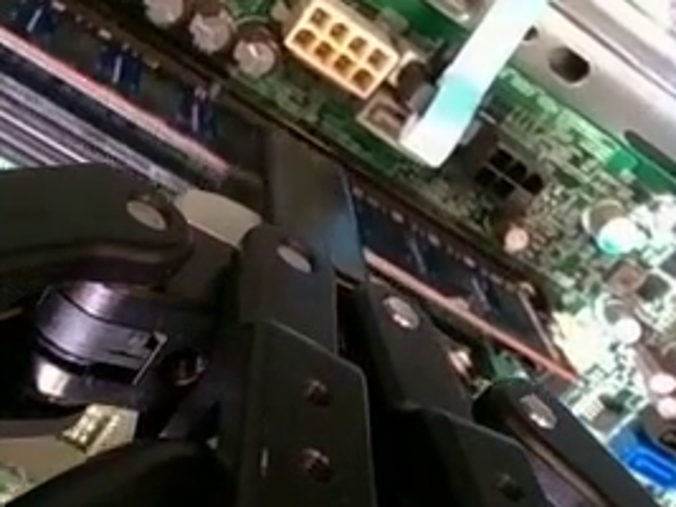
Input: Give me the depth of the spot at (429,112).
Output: Around 6.7 inches
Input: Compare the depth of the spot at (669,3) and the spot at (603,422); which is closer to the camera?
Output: The spot at (669,3)
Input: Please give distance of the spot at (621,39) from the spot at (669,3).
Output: Around 0.4 inches
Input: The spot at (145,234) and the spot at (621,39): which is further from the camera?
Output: The spot at (621,39)
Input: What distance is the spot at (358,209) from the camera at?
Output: Around 7.1 inches
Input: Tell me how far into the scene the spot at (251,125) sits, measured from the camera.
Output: Around 6.8 inches
